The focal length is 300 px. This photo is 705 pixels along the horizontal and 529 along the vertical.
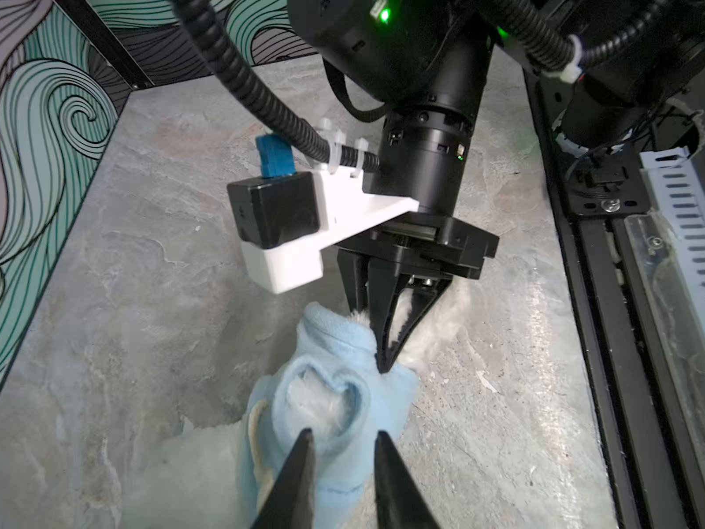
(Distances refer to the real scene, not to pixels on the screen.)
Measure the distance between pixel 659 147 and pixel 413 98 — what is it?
0.338 meters

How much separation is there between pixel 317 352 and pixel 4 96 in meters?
0.652

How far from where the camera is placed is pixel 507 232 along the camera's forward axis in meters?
0.334

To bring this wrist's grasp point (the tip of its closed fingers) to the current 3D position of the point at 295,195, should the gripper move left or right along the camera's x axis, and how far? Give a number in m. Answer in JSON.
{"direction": "left", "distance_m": 0.020}

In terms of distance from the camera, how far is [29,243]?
46.1 cm

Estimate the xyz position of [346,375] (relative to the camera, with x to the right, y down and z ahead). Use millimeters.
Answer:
(-4, 57, 162)

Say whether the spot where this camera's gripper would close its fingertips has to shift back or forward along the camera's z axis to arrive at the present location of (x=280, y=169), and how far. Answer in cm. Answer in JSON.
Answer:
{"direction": "forward", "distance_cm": 3.5}

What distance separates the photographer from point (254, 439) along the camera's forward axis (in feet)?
0.553

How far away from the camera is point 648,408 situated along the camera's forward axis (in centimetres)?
25.3

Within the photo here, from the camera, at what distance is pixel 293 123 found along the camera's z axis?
116 mm

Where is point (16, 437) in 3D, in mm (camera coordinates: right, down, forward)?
(-429, 205, 356)

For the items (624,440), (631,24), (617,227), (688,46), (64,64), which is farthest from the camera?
(64,64)

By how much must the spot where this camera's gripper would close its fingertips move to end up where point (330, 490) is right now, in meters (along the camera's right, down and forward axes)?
(-0.007, 0.054, 0.055)

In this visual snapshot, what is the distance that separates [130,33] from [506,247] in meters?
0.769

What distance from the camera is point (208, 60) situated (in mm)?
86

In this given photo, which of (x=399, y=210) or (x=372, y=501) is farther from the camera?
(x=372, y=501)

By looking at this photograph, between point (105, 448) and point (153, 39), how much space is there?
67.8 centimetres

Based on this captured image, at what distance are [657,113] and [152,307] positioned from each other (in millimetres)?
641

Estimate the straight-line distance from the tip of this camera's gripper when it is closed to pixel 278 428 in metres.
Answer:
0.079

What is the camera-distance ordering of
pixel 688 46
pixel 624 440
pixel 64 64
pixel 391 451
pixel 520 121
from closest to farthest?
pixel 391 451 < pixel 688 46 < pixel 624 440 < pixel 520 121 < pixel 64 64

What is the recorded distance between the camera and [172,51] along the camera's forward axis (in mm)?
604

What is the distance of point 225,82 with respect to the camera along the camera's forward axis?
0.301ft

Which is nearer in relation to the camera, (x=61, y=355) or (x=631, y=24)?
(x=631, y=24)

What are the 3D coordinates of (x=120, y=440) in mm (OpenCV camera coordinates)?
(-269, 190, 328)

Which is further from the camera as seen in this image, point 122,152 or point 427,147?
point 122,152

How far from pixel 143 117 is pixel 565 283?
28.34 inches

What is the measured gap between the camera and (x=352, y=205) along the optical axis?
0.158 meters
